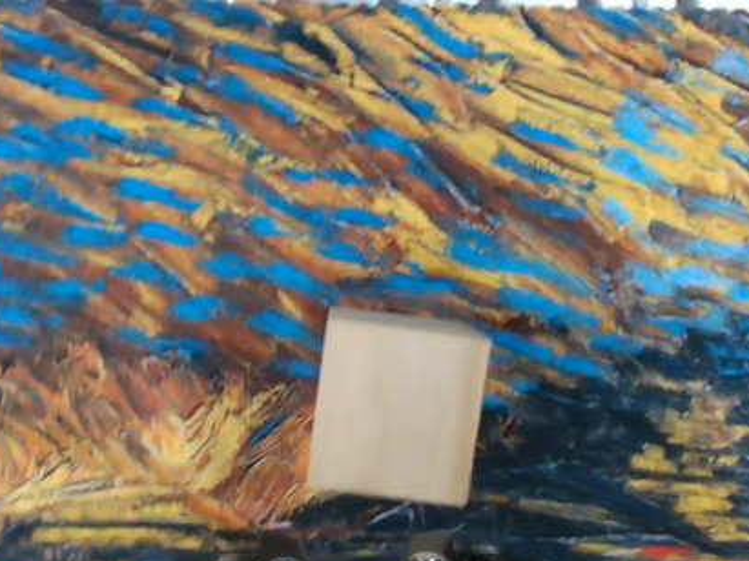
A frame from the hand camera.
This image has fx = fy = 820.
Query: How far away does the block sit from the point where this was shot? Report lengths in centimetres. Digits only.
Result: 29.9
Query: Could you tell me whether the block would fit into a gap 10 cm wide?
Result: Yep
Query: i need the depth for the cloth
Report lengths in centimetres. Digits only.
Result: 34.6
